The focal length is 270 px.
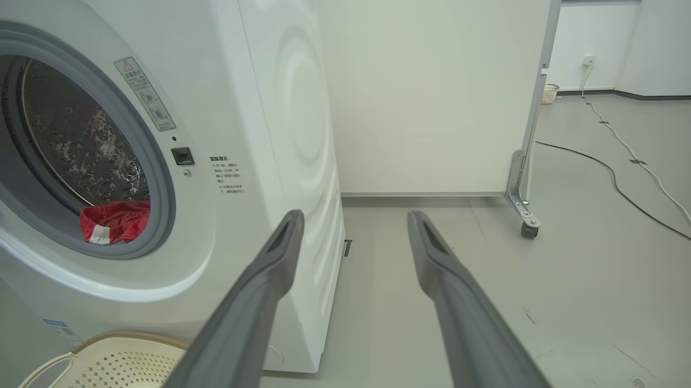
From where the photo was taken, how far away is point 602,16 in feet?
7.173

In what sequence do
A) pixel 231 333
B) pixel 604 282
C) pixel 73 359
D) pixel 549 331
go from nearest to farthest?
pixel 231 333 → pixel 73 359 → pixel 549 331 → pixel 604 282

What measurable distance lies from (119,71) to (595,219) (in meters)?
1.252

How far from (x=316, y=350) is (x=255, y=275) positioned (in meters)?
0.493

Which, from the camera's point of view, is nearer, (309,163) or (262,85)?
(262,85)

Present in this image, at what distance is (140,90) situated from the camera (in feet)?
0.916

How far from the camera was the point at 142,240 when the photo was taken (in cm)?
38.8

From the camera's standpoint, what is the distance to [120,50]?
26.0 cm

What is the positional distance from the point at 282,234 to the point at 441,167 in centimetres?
89.9

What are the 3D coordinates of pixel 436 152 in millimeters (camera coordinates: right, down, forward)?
(312, -199, 884)

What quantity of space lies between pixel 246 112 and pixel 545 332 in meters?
0.711

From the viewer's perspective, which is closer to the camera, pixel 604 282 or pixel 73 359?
pixel 73 359

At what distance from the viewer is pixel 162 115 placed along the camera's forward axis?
0.288 meters

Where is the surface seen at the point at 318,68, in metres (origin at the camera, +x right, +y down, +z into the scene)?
(-0.053, -0.321, 0.591)

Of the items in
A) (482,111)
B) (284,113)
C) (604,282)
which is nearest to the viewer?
(284,113)

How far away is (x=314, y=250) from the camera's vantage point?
514 millimetres

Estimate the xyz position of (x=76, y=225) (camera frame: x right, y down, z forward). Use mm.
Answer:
(-456, 24, 444)

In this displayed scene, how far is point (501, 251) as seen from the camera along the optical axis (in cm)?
78.4

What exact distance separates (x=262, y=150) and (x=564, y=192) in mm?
1220

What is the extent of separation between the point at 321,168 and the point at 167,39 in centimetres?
37.6

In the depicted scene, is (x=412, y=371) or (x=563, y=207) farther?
(x=563, y=207)

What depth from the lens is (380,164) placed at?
0.933 meters

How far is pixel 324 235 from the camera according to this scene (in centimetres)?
60.7
